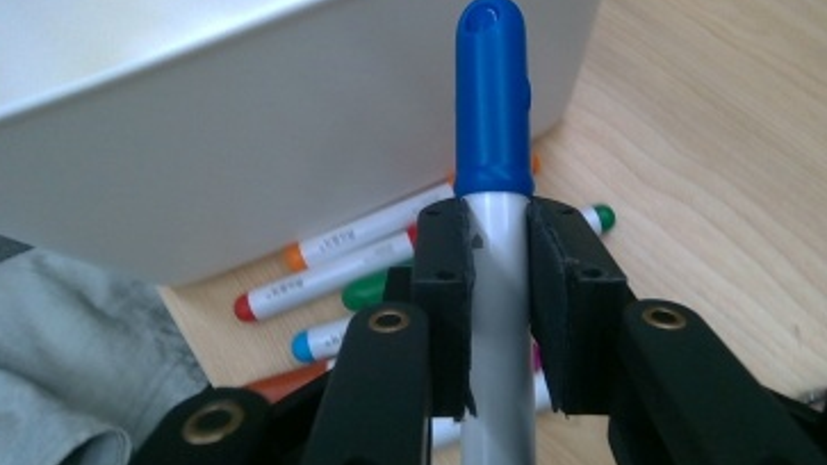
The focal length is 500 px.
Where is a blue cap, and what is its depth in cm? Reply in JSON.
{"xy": [490, 90], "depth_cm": 9.7}
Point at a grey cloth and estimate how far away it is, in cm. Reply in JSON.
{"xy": [48, 363], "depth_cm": 27.0}
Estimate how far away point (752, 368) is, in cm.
21.7
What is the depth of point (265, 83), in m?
0.140
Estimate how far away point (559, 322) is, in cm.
7.5
